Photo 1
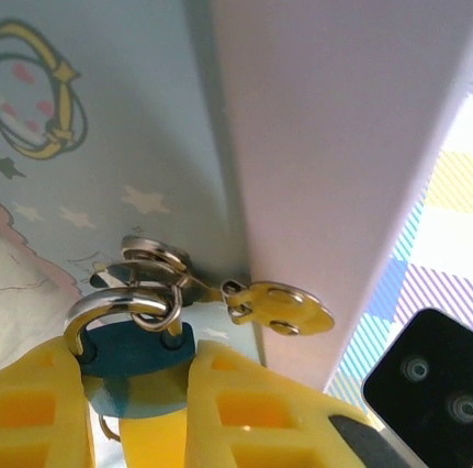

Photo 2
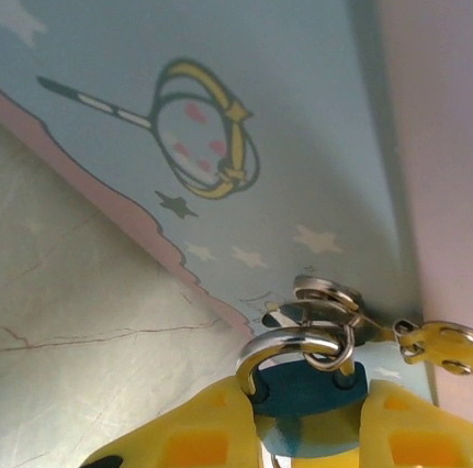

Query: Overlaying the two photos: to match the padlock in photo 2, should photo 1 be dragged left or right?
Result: right
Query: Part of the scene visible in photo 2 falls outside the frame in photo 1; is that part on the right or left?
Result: left
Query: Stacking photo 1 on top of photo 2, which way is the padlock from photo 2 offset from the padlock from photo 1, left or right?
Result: right
